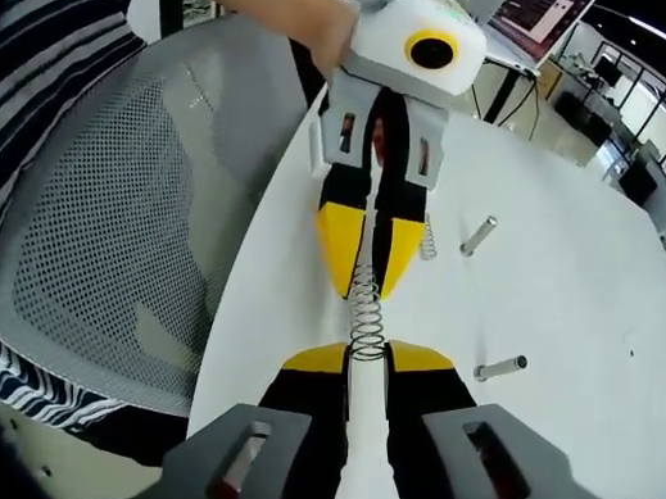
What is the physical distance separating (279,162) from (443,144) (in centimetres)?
25.2

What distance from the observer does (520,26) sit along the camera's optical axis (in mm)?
363

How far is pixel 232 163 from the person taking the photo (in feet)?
0.912

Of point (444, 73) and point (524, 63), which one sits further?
point (524, 63)

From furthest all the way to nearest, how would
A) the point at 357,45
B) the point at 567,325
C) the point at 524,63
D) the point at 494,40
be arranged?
the point at 494,40
the point at 524,63
the point at 567,325
the point at 357,45

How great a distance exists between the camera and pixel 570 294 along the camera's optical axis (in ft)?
0.843

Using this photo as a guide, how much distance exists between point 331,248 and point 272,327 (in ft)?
0.354

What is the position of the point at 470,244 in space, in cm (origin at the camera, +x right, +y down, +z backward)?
(14.3, -0.4, -25.8)

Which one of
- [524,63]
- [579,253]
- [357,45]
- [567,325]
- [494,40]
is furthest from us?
[494,40]

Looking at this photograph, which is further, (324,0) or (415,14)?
(324,0)

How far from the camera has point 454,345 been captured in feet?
0.708

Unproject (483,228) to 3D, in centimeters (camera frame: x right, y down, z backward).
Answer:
(14.5, -1.8, -23.5)

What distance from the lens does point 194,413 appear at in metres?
0.161

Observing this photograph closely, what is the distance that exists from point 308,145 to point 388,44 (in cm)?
23.5

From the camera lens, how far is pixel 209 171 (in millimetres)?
251

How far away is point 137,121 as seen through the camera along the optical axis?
0.161 metres

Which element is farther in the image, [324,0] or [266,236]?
[266,236]

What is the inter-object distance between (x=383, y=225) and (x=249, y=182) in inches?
8.03

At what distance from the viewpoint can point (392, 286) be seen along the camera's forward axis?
145mm

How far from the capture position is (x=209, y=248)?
0.252 m

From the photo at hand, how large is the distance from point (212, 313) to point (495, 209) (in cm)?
36.4

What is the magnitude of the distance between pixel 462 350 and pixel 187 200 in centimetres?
28.8

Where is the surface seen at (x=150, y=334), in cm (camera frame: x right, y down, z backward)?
(-14.3, 6.8, -17.0)
